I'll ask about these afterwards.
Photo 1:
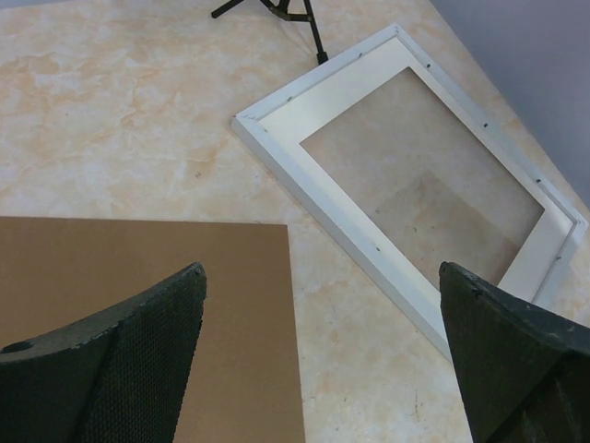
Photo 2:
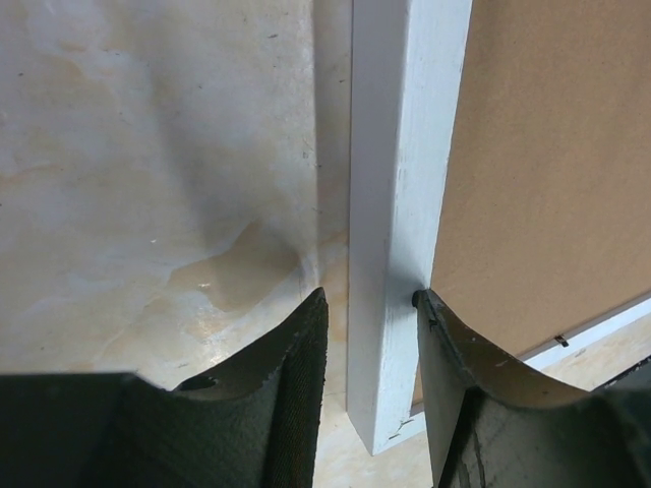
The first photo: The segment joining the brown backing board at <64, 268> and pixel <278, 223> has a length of 8.4 in.
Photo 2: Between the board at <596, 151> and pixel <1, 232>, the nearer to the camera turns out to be pixel <1, 232>.
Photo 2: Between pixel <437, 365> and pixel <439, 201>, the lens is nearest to pixel <437, 365>.
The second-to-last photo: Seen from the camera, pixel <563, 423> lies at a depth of 2.7 in.
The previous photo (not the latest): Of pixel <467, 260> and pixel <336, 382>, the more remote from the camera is pixel <467, 260>.
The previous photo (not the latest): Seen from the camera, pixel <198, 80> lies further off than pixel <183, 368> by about 14.6 in.
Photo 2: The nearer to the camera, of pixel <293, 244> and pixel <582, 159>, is pixel <293, 244>.
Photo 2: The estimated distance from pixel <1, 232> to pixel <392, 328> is 4.3 in.
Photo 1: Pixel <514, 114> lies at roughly 26.4 in from the camera.
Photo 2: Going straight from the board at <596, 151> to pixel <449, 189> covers 3.1 in.
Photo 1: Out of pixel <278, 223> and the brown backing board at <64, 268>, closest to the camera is the brown backing board at <64, 268>.
